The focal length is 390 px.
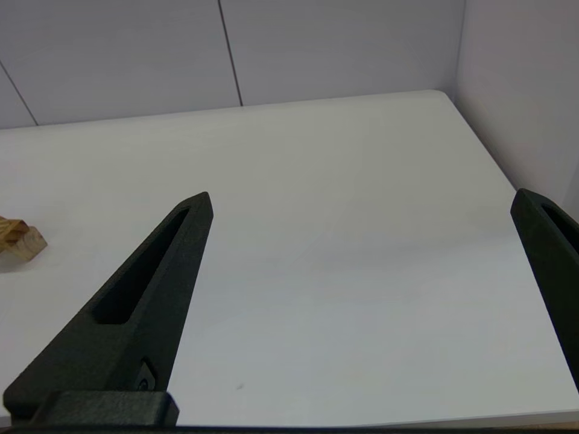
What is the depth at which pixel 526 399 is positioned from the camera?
243 mm

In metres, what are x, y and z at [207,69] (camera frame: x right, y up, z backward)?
(-0.136, 0.251, -0.676)

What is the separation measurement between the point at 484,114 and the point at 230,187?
0.38 m

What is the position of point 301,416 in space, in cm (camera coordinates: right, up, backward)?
(0.9, -13.4, -26.0)

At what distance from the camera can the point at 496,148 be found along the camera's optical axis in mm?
507

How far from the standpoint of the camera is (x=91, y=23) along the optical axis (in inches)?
25.24

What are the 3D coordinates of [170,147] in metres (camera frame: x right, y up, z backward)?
(-0.180, 0.107, -0.617)

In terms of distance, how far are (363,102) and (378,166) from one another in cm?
21.6

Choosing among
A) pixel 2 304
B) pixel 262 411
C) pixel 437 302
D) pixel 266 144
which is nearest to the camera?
pixel 262 411

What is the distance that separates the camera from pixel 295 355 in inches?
11.72

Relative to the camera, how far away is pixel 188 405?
279 mm

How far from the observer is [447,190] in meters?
0.44

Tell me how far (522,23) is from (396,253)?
29.5cm

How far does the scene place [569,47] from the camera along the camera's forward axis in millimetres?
321

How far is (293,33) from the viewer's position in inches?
24.87

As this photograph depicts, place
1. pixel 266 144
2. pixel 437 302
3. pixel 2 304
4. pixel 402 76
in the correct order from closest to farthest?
pixel 437 302 → pixel 2 304 → pixel 266 144 → pixel 402 76

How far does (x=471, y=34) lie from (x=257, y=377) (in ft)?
1.88

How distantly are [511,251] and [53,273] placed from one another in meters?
0.46

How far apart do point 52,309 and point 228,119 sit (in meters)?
0.41

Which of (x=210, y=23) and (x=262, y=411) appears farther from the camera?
(x=210, y=23)

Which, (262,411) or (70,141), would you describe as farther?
(70,141)

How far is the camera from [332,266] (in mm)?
368

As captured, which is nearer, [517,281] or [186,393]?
[186,393]
